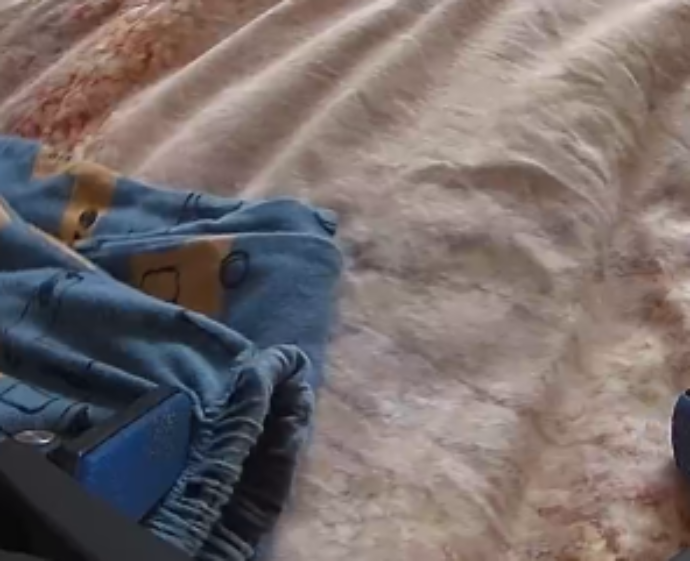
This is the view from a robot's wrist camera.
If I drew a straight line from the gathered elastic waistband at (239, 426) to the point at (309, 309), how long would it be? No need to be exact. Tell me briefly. roughly 51 millimeters
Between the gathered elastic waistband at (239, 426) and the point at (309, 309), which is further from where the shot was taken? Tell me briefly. The point at (309, 309) is farther.
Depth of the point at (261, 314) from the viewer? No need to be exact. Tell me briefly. It's roughly 190 millimeters from the lens.
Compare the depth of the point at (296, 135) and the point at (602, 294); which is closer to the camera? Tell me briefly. The point at (602, 294) is the nearer one.
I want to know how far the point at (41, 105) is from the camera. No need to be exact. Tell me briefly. 299 millimeters from the camera.
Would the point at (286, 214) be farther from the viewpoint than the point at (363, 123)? Nope
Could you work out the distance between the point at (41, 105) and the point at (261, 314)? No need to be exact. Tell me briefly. 177 millimeters
